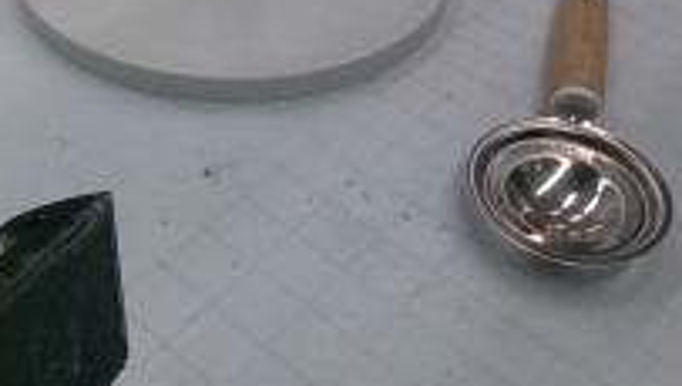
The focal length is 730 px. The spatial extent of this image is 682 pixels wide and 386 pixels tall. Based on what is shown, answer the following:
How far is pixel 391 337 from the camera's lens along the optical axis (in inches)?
9.04

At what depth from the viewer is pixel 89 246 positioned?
0.291ft

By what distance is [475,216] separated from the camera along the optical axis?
266 millimetres

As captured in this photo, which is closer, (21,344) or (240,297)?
(21,344)

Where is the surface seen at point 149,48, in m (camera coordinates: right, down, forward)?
(-0.078, -0.059, 0.300)

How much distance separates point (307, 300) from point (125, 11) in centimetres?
16.0

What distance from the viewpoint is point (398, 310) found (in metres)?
0.237

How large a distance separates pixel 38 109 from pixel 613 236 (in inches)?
8.71

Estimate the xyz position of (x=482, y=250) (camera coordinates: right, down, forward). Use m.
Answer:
(0.049, 0.020, 0.255)

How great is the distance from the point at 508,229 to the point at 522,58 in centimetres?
11.4

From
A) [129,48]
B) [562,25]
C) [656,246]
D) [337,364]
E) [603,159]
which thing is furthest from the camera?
[562,25]

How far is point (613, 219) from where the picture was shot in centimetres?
25.4

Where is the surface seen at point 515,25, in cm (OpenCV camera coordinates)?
(8.3, -8.0, 34.7)

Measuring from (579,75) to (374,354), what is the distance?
14.6cm

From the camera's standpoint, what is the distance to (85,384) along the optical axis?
87 millimetres

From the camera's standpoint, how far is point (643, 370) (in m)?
0.228

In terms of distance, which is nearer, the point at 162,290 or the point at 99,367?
the point at 99,367

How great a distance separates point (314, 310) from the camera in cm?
23.5

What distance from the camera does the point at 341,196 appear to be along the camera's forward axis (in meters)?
0.267

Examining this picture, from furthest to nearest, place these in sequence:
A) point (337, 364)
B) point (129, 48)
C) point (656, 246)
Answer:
point (129, 48), point (656, 246), point (337, 364)

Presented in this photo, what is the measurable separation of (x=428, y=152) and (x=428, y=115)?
2.2cm

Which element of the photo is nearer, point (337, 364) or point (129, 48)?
point (337, 364)

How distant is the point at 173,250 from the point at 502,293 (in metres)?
0.111
